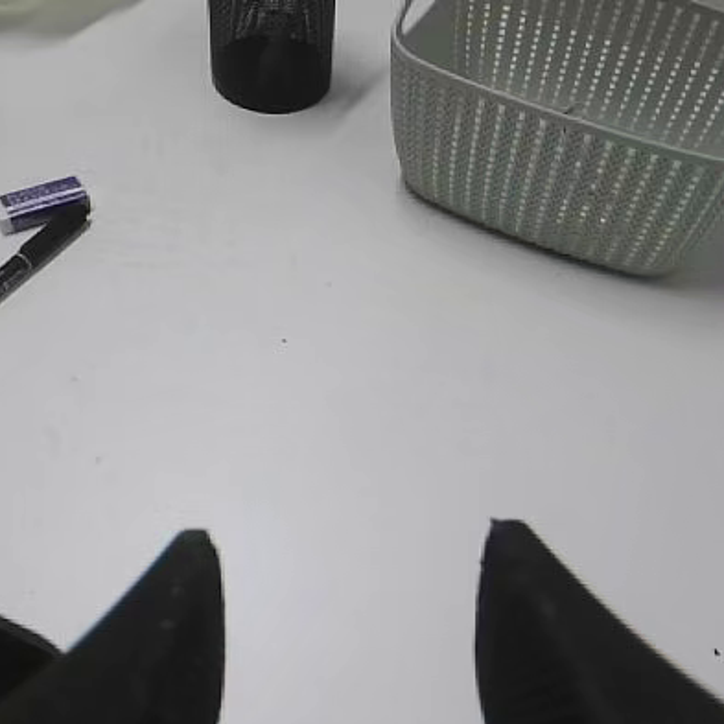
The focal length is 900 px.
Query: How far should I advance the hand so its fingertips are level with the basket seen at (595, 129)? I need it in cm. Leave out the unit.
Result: 33.6
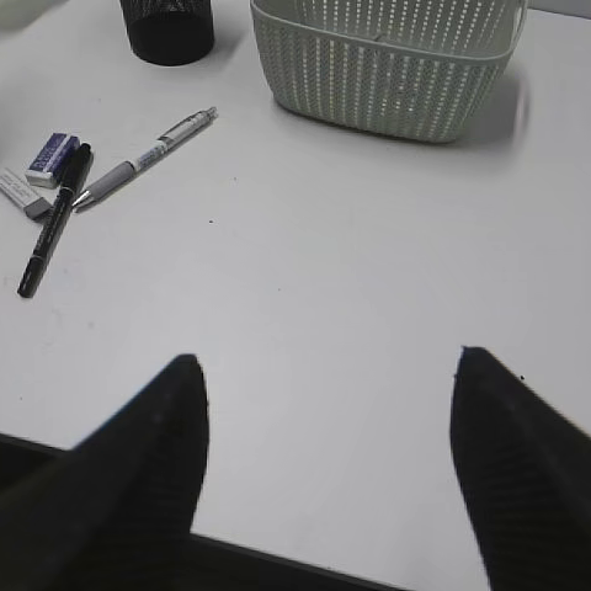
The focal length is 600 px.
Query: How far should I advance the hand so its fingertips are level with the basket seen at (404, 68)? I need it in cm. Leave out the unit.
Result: 35.4
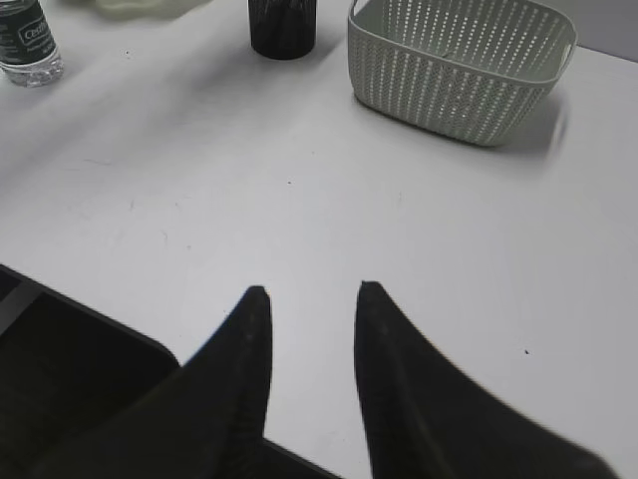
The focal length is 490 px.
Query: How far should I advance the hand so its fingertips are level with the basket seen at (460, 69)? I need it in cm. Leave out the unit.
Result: 33.3
